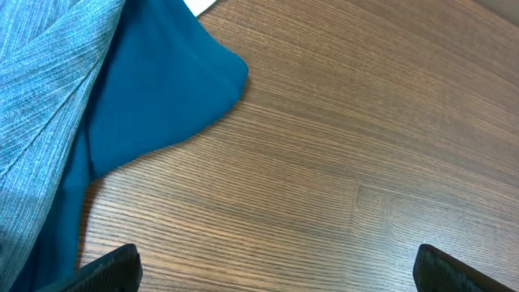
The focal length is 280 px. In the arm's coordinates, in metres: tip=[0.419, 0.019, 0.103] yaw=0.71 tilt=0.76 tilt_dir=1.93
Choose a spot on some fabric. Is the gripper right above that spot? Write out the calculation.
Fabric: at (57, 31)
Spot straight below the gripper: (227, 243)
Gap right in the picture ≈ -0.110 m
Gap up in the picture ≈ 0.117 m
Picture right, in the arm's axes = (cos(yaw), sin(yaw)) = (cos(0.71), sin(0.71)) = (0.758, 0.652)
Picture up, in the arm's axes = (-sin(yaw), cos(yaw)) = (-0.652, 0.758)
Move = gap right × picture right + gap up × picture up = -0.110 × (0.758, 0.652) + 0.117 × (-0.652, 0.758) = (-0.160, 0.017) m
New position = tip + move = (0.419, 0.019) + (-0.160, 0.017) = (0.259, 0.036) m
Distance to move = √((-0.160)² + 0.017²) = 0.161 m
Lined up (within 0.02 m)? 0.161 ≥ 0.02, so no
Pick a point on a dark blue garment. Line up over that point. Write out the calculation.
Dark blue garment: at (169, 83)
Spot straight below the gripper: (227, 243)
Gap right in the picture ≈ -0.049 m
Gap up in the picture ≈ 0.108 m
Picture right, in the arm's axes = (cos(yaw), sin(yaw)) = (cos(0.71), sin(0.71)) = (0.758, 0.652)
Picture up, in the arm's axes = (-sin(yaw), cos(yaw)) = (-0.652, 0.758)
Move = gap right × picture right + gap up × picture up = -0.049 × (0.758, 0.652) + 0.108 × (-0.652, 0.758) = (-0.108, 0.050) m
New position = tip + move = (0.419, 0.019) + (-0.108, 0.050) = (0.311, 0.069) m
Distance to move = √((-0.108)² + 0.050²) = 0.119 m
Already lined up (within 0.02 m)? 0.119 ≥ 0.02, so no
